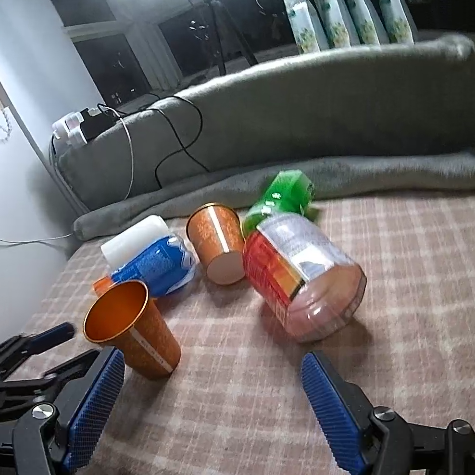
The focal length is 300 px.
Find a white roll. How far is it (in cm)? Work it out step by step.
Position in the image: (124, 246)
Endpoints: (105, 259), (164, 222)
Span in pixels = √((164 − 105)² + (259 − 222)²) = 70 px
Real span ≈ 9.6 cm
Depth = focal length × real span ÷ span in pixels = 300 × 9.6 ÷ 70 = 41.1 cm
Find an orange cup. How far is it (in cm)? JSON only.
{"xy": [148, 340], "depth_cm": 25.4}
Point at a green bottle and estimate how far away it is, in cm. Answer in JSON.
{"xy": [290, 192], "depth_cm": 34.2}
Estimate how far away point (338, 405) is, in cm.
7.9
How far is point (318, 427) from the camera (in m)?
0.192
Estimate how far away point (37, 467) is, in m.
0.049
